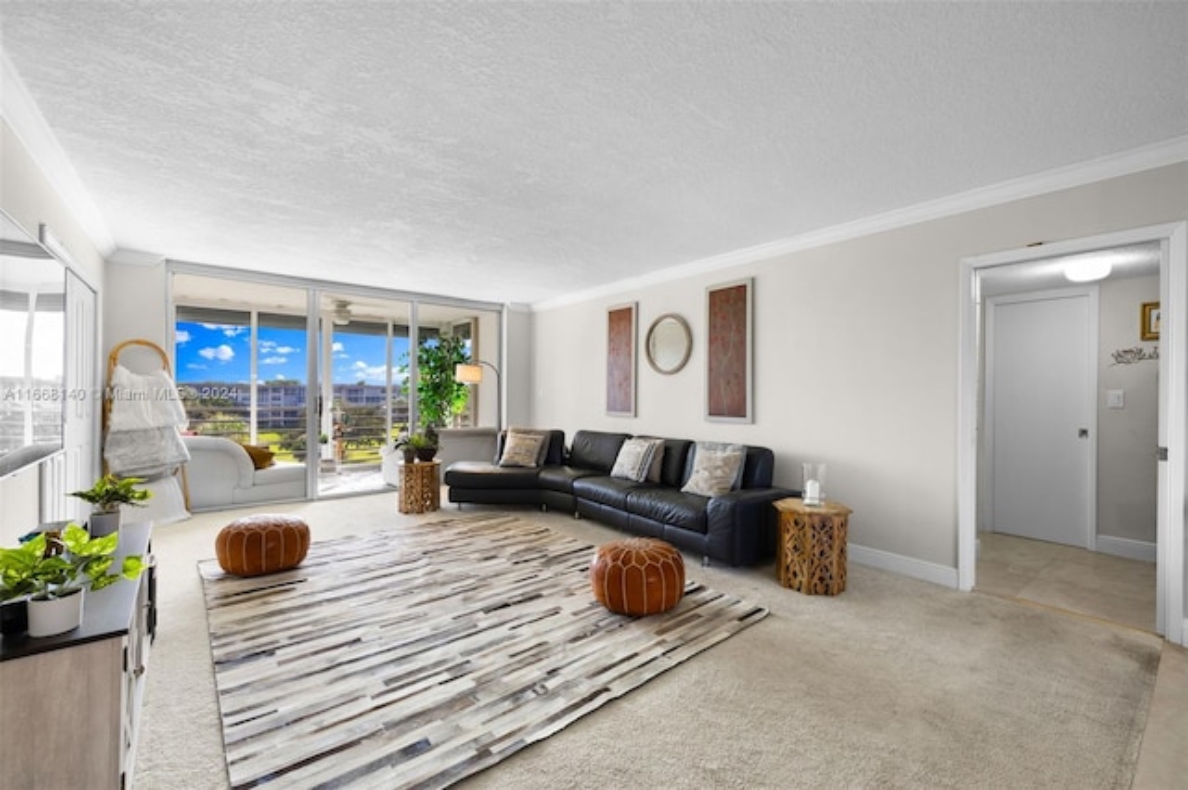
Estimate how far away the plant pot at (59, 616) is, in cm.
139.5
